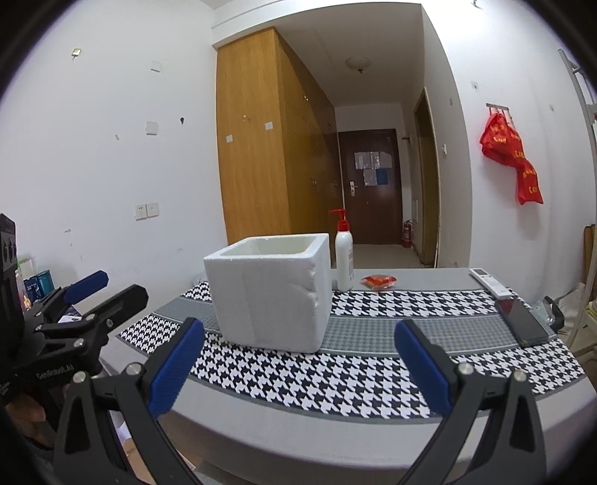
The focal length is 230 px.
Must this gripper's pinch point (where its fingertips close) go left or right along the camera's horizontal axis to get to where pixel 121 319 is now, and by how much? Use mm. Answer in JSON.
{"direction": "left", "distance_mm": 113}

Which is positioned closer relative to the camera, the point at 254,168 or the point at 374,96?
the point at 254,168

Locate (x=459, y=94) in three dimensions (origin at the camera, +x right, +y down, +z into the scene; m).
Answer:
(1.015, -1.006, 0.903)

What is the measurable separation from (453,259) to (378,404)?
1701 millimetres

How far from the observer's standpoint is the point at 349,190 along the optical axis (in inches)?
150.32

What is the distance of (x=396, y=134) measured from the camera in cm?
325.7

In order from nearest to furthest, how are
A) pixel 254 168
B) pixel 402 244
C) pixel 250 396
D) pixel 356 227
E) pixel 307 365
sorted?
pixel 250 396
pixel 307 365
pixel 254 168
pixel 402 244
pixel 356 227

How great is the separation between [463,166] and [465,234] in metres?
0.460

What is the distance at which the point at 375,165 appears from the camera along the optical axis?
11.634ft

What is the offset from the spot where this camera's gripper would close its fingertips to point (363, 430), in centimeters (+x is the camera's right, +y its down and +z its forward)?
(7.0, 15.8, 6.0)

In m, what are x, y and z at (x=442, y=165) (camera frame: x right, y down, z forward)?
(1.251, -0.771, 1.597)

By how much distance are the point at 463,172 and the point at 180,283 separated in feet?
6.694

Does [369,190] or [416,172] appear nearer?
[416,172]

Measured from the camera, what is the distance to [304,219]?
194.8 cm

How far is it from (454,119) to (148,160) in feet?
6.630

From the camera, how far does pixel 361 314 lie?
43.9cm

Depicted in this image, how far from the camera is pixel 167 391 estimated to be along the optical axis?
66mm

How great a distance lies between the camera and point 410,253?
3198 mm

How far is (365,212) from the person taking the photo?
12.524 feet

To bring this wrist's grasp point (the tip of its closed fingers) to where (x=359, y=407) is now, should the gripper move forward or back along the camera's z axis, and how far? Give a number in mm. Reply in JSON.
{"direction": "forward", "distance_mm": 94}

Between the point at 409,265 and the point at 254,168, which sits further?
the point at 409,265

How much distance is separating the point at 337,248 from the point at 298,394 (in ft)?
1.140

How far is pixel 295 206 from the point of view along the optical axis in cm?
175.1

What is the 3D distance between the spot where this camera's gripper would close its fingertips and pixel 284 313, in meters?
0.205

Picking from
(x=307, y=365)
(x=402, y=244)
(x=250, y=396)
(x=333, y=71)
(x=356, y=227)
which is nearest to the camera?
(x=250, y=396)

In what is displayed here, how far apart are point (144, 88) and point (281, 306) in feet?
5.127

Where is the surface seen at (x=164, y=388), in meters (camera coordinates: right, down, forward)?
(-0.051, 0.051, 0.065)
